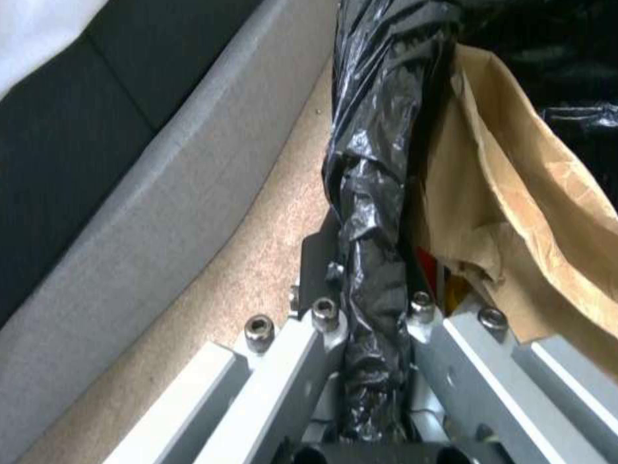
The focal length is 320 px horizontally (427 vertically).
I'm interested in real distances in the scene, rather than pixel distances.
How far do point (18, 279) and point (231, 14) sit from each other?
0.35 m

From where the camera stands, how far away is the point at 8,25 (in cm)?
27.0

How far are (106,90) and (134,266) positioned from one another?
0.18m

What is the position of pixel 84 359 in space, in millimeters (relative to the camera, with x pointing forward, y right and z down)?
(468, -332, 141)

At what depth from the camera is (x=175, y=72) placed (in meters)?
0.41

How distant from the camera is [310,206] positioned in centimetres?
54.7

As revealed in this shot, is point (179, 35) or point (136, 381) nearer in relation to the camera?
point (179, 35)

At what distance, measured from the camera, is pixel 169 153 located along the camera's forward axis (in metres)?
0.41

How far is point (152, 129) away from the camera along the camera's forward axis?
409 millimetres

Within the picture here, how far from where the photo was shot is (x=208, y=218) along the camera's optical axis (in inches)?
19.52

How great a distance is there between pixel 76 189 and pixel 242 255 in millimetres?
242

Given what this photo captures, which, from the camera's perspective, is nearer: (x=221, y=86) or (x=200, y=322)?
(x=221, y=86)

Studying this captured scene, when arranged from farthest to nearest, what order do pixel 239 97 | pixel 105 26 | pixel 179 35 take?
pixel 239 97 → pixel 179 35 → pixel 105 26

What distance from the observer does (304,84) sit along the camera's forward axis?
0.59 metres

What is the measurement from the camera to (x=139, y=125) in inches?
15.55

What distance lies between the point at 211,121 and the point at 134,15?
0.405 feet

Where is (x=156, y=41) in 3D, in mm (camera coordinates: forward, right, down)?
(378, -181, -169)

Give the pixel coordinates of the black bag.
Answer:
[374,191]

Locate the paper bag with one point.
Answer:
(513, 210)
